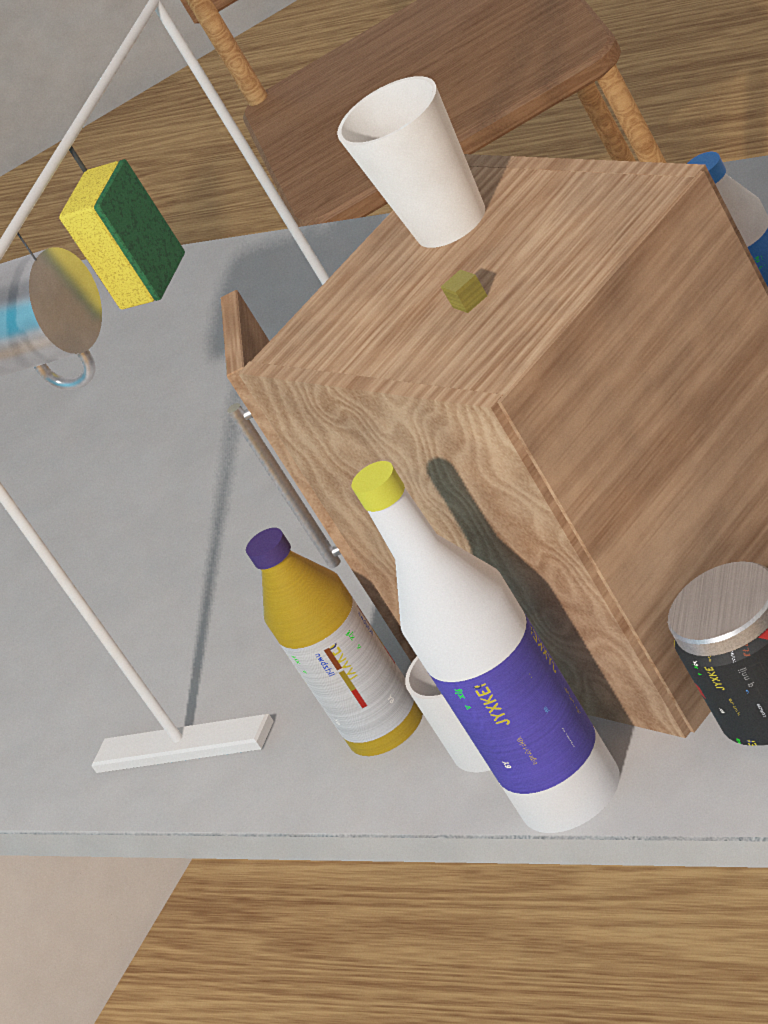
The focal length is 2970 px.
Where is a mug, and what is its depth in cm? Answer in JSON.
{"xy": [48, 315], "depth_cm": 227.3}
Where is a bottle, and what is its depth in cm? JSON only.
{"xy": [491, 666], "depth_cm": 196.0}
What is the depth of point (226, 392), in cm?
274.0
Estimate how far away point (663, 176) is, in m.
2.016
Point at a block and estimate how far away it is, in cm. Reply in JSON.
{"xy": [464, 291], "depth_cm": 199.6}
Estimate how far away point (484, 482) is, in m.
1.974
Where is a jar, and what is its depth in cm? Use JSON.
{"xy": [727, 646], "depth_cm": 195.5}
